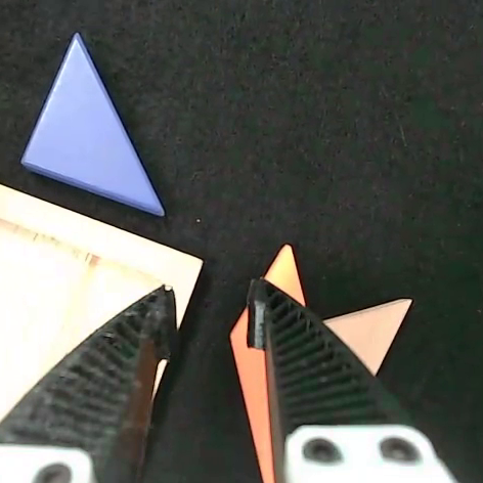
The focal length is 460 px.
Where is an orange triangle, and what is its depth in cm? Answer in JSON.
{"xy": [283, 273], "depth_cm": 14.6}
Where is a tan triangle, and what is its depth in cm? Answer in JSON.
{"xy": [367, 332], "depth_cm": 14.5}
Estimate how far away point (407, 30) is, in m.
0.169
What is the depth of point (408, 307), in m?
0.155
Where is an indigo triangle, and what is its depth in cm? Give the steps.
Position in the image: (79, 147)
Edges: (28, 168), (121, 124)
Size in pixels = sqrt((121 - 28)^2 + (168 - 124)^2) = 103 px
Physical size: about 3.3 cm
Depth = focal length * physical size / size in pixels = 460 * 3.3 / 103 = 14.7 cm
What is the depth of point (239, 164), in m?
0.158
